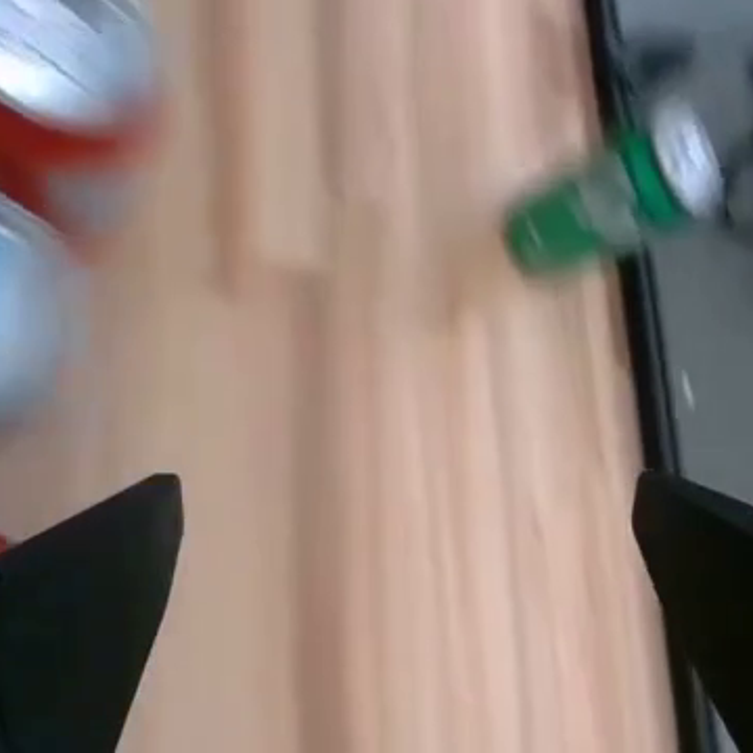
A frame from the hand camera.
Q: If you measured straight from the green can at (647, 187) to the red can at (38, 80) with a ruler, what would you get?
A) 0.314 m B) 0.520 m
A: A)
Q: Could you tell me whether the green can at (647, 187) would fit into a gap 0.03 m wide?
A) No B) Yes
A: A)
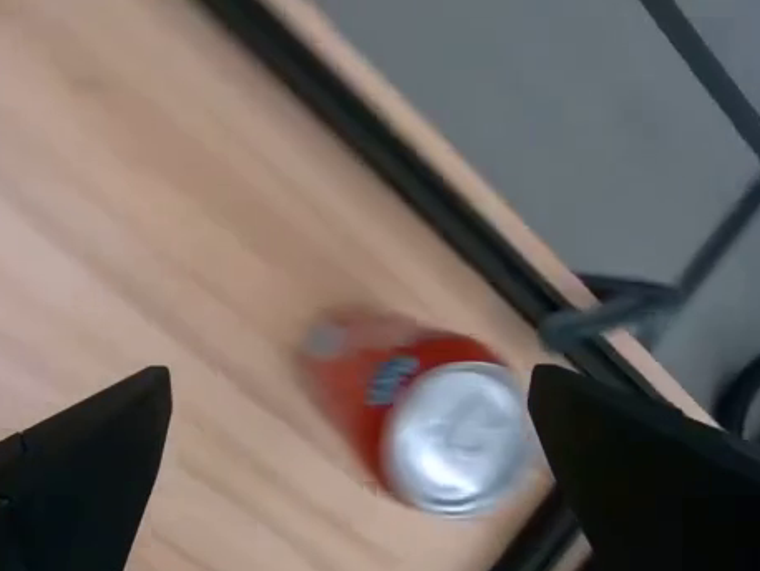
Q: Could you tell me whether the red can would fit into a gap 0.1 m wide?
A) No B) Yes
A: B)
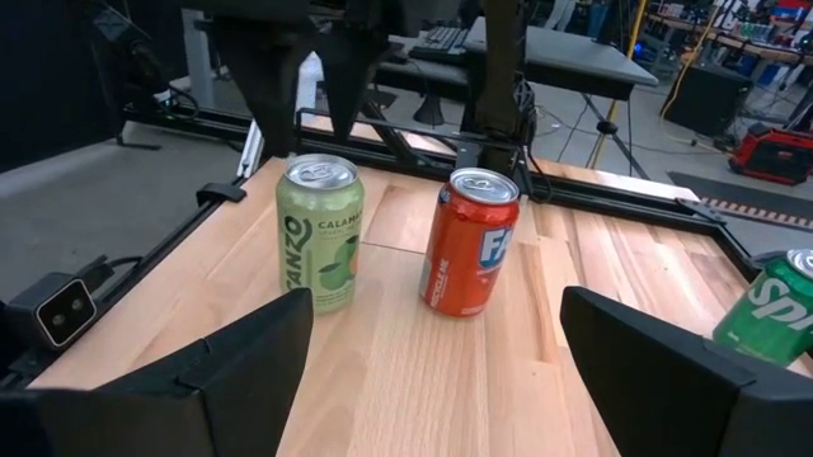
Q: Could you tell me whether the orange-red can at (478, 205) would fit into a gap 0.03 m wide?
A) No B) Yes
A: A)
